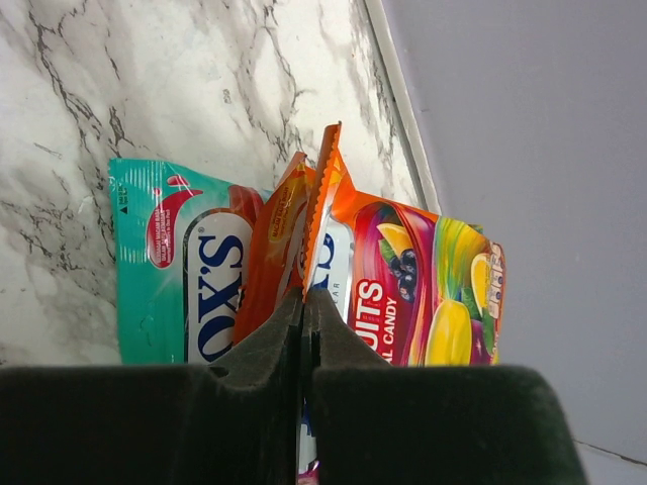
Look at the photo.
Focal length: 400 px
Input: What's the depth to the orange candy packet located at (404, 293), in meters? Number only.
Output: 0.181
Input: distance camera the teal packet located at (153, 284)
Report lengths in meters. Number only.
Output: 0.163
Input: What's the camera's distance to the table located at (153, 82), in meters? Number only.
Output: 0.185
